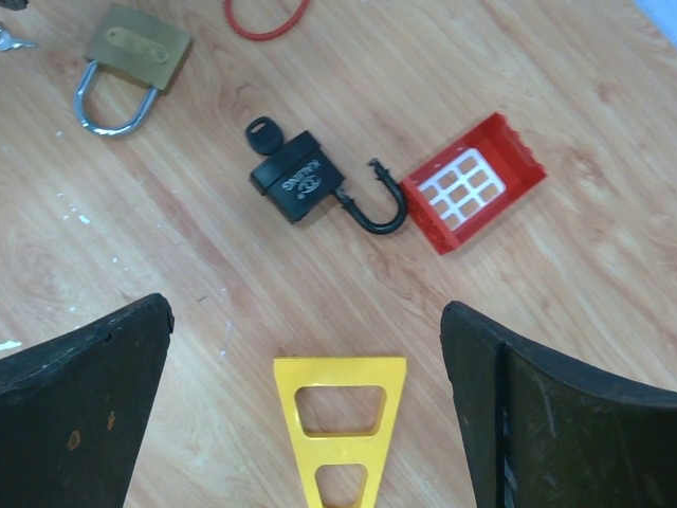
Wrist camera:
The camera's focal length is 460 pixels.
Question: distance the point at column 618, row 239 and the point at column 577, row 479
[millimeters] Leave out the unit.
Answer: 374

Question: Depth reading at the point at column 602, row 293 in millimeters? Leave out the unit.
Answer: 376

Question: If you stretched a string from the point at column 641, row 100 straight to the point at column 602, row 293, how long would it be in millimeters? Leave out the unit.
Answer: 180

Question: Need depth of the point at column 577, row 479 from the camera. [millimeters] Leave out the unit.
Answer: 70

